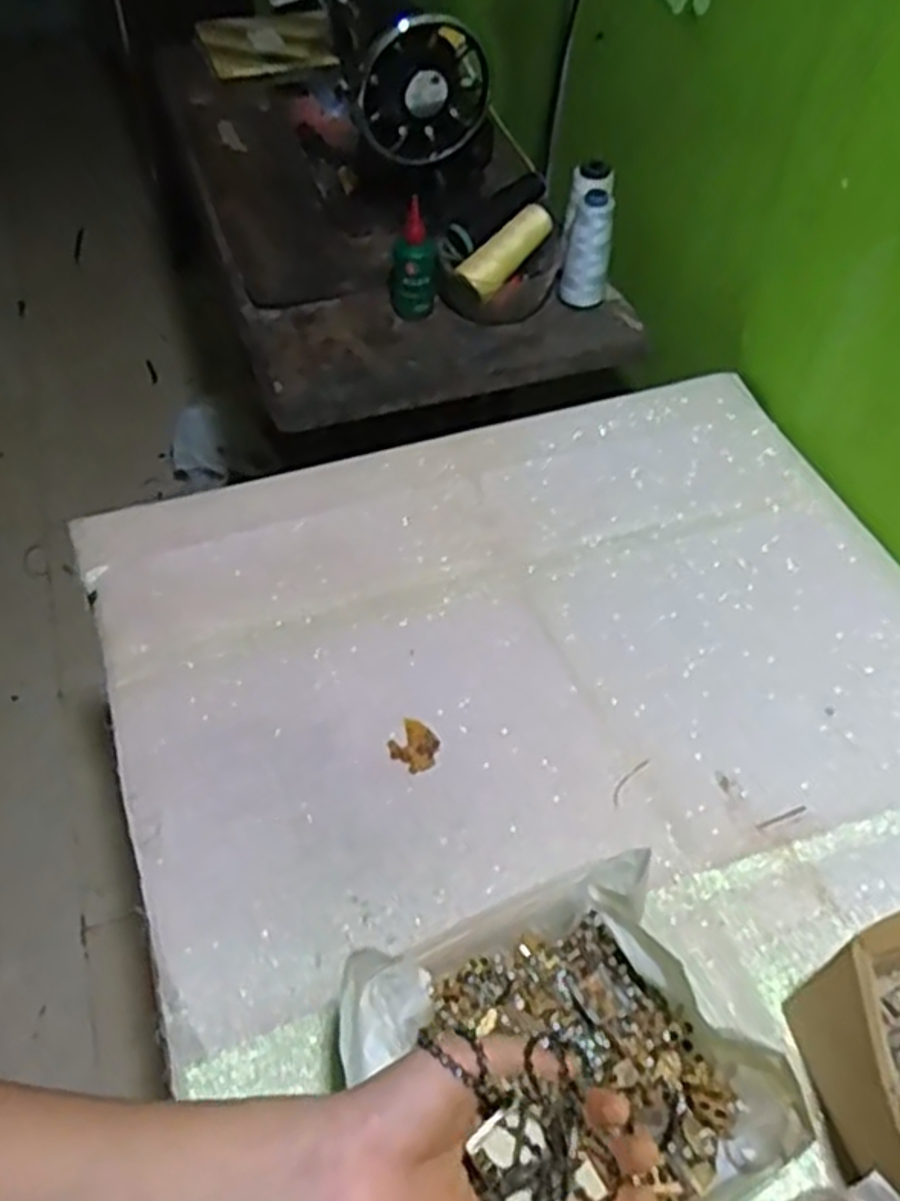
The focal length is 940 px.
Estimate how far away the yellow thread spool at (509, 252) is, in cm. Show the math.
Endpoints: (546, 209), (469, 288)
Physical span ≈ 11.0 cm
Apparent span = sqrt((546 - 469)^2 + (288 - 209)^2) = 110 px
Distance from the camera = focal length * physical span / apparent span = 940 * 11.0 / 110 = 94.0 cm
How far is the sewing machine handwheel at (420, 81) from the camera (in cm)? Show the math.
Endpoints: (420, 12), (420, 169)
Physical span ≈ 15.3 cm
Apparent span = 169 - 12 = 157 px
Distance from the camera = focal length * physical span / apparent span = 940 * 15.3 / 157 = 91.6 cm
